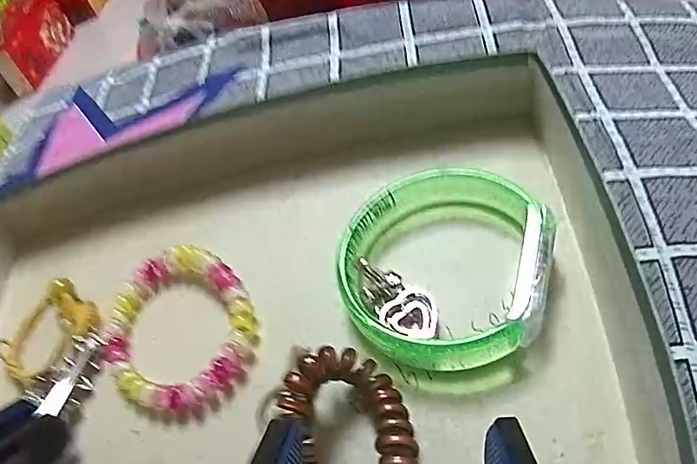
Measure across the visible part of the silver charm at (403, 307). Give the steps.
True size: about 2.9 cm
Opposite edges: (360, 283), (437, 326)
Size in pixels = sqrt((437 - 360)^2 + (326 - 283)^2) = 88 px
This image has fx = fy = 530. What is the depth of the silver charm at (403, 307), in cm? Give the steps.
Depth = focal length * true size / size in pixels = 530 * 2.9 / 88 = 17.5 cm
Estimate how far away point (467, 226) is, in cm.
19.4
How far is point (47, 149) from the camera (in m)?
0.300
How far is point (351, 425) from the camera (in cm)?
16.3
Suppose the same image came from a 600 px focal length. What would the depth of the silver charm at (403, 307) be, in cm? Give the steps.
Depth = focal length * true size / size in pixels = 600 * 2.9 / 88 = 19.8 cm
